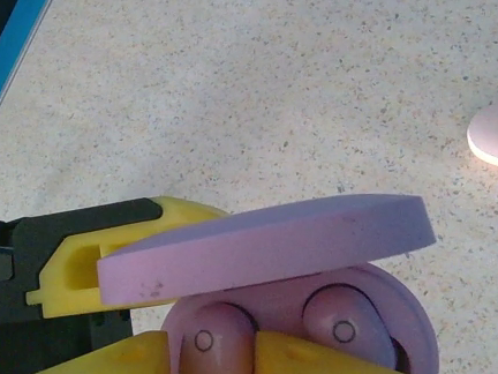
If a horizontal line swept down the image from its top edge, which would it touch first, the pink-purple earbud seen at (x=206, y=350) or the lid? The lid
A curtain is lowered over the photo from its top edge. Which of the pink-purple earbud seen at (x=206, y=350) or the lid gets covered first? The lid
